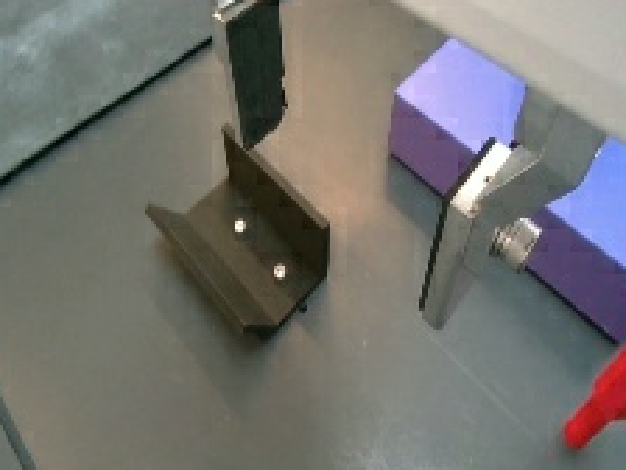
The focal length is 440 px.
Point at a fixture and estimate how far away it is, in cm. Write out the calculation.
Position in the image: (247, 253)
Opposite edges: (204, 197), (305, 298)
Apparent span = √((305 − 204)² + (298 − 197)²) = 143 px
Real span ≈ 11.9 cm
Distance = focal length × real span / apparent span = 440 × 11.9 / 143 = 36.6 cm
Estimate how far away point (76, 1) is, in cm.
42.3
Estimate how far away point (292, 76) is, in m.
0.47
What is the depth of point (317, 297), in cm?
34.9
